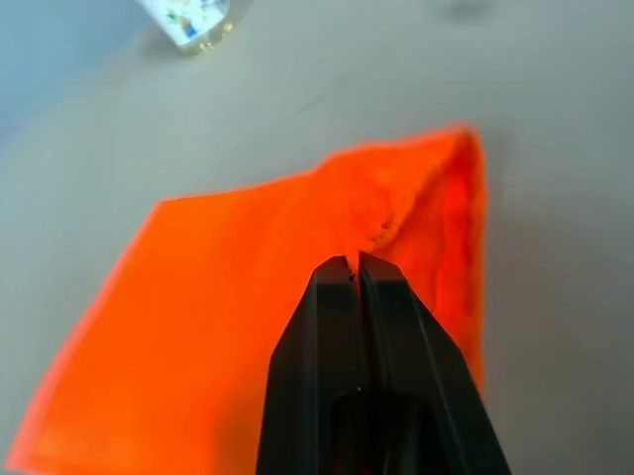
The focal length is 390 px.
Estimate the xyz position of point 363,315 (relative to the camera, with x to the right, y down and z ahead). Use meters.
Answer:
(0.009, 0.014, 0.073)

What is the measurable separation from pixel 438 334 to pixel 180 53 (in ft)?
1.425

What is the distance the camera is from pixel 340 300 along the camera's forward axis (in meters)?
0.073

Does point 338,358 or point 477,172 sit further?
point 477,172

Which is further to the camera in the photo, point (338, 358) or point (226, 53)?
point (226, 53)

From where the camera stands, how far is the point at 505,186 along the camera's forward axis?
14.0 cm

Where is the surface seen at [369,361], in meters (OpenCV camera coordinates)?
(0.009, 0.021, 0.066)

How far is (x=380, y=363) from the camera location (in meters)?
0.061

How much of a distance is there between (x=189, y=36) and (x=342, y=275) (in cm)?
36.4

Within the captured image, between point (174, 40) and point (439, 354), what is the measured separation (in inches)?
16.10

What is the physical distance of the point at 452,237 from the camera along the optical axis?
0.408ft

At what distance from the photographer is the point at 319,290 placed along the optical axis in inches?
2.94

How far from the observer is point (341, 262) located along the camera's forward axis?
3.57 inches

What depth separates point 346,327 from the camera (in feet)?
0.220

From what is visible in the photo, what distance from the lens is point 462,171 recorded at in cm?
13.7

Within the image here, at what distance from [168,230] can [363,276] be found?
0.521 ft

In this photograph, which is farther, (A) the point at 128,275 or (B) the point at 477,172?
(A) the point at 128,275
